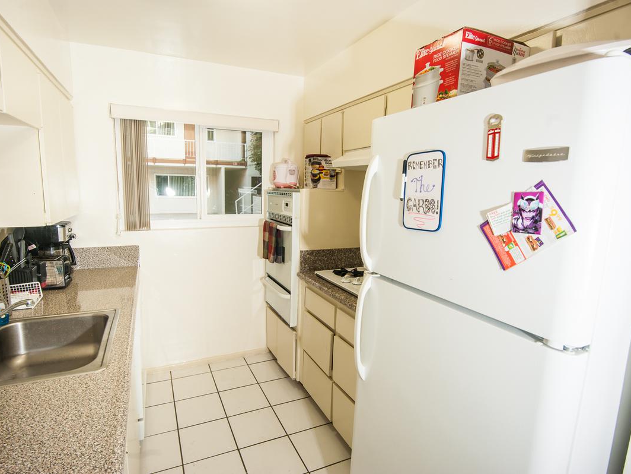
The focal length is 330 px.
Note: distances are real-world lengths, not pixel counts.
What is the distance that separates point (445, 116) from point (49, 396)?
141 centimetres

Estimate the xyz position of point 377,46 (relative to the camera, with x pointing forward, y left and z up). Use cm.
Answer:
(205, -38, 118)

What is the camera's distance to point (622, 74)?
0.63 meters

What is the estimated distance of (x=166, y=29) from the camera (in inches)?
81.4

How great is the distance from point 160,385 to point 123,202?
4.79 feet

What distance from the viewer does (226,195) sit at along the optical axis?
2915 mm

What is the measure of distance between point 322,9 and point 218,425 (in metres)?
2.63

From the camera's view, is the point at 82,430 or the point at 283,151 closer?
the point at 82,430

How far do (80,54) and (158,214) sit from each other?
4.00 feet

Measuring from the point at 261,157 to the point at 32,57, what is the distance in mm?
1717

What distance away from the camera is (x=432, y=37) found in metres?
1.65

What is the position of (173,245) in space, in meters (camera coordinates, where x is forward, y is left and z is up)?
(2.65, 1.17, -0.06)

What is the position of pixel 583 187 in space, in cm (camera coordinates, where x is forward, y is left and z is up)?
(66, -52, 10)

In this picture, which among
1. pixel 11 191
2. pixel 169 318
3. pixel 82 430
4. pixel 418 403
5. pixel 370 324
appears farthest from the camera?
pixel 169 318

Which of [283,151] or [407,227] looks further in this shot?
[283,151]

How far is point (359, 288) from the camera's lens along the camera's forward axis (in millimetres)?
1964

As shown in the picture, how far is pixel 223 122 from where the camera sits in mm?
2657

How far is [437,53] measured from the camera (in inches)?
46.9

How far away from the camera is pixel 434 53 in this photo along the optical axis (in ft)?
3.96

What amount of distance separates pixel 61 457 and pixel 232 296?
218 centimetres

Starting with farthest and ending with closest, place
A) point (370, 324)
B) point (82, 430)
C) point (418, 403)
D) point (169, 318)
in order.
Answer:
point (169, 318)
point (370, 324)
point (418, 403)
point (82, 430)

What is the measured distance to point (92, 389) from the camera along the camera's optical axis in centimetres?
99

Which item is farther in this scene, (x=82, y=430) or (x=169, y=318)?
(x=169, y=318)
